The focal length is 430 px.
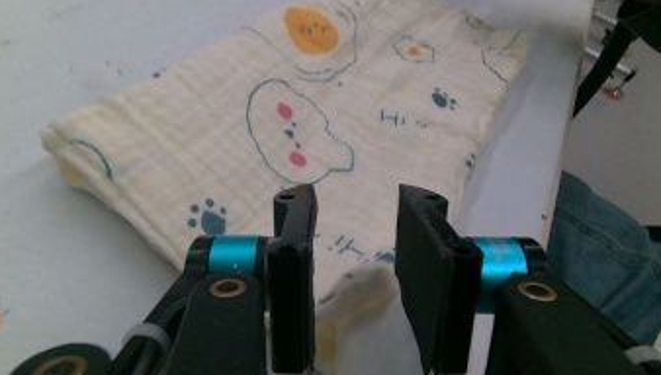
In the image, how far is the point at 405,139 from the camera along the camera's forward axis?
217 mm

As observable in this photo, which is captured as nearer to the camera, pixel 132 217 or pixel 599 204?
pixel 132 217

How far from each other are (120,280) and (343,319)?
7.7 cm

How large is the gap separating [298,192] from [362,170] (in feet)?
0.317

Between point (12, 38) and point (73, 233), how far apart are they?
0.121 meters

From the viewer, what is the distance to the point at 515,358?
0.063 meters

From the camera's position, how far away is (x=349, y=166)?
0.635 ft

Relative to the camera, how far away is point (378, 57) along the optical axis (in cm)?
25.9

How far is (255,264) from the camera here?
0.262 feet

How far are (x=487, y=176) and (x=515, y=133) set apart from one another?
0.168 ft

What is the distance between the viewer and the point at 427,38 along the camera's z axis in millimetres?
291

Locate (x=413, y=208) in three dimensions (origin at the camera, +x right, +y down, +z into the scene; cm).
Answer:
(1.8, 0.5, 9.4)

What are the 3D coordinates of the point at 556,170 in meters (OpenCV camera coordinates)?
(0.127, -0.009, 0.244)

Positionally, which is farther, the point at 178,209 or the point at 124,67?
the point at 124,67

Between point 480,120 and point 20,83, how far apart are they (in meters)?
0.227

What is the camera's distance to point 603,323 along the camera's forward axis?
0.064 meters

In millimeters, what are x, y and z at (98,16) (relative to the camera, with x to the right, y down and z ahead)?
(-126, -93, 227)

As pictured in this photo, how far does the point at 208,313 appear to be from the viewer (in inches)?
2.41

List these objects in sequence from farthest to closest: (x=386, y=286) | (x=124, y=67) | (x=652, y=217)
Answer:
(x=652, y=217) → (x=124, y=67) → (x=386, y=286)

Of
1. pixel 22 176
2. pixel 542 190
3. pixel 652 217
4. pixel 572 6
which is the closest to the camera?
pixel 22 176

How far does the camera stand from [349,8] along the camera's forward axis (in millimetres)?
265

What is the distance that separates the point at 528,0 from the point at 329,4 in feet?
0.843
